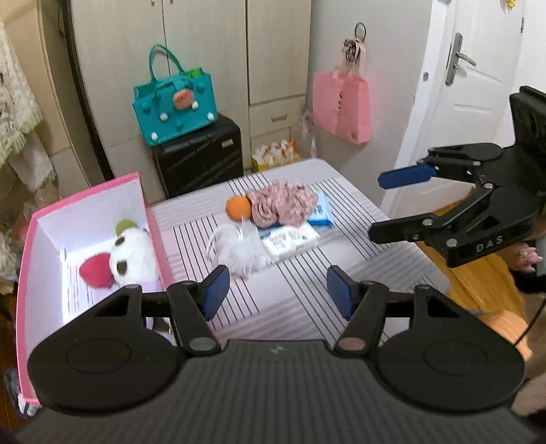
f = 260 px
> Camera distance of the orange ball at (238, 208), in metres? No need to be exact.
0.40 metres.
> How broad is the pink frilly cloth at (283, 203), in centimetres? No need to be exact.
10 centimetres.
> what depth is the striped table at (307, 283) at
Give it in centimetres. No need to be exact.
34 centimetres.
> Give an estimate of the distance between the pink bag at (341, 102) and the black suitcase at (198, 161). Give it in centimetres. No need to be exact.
63 centimetres.
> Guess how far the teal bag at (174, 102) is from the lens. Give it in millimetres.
759 millimetres.
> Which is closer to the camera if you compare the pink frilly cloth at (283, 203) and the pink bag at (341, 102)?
The pink frilly cloth.
